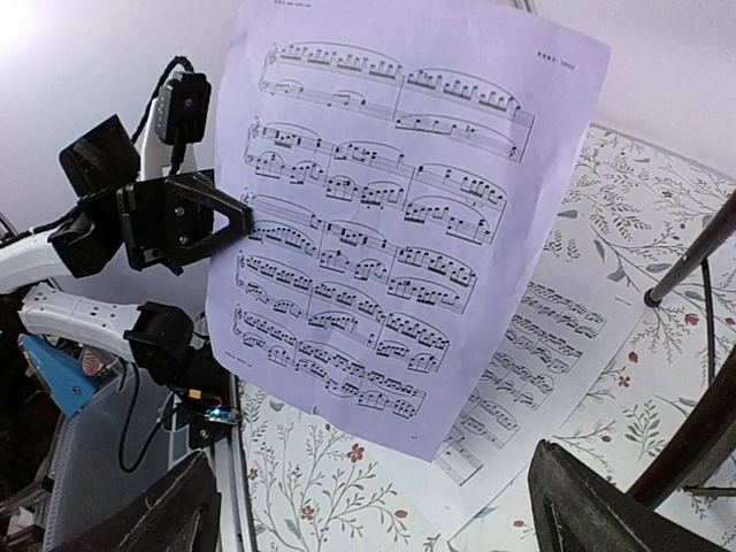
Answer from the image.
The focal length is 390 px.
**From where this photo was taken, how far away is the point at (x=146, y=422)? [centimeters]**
53.6 centimeters

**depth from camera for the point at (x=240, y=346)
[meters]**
0.282 meters

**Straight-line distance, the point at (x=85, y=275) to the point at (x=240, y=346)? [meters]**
0.213 meters

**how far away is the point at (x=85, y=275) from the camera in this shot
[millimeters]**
335 millimeters

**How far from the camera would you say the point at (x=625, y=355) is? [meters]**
0.298 meters

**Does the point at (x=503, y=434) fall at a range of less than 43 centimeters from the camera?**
yes

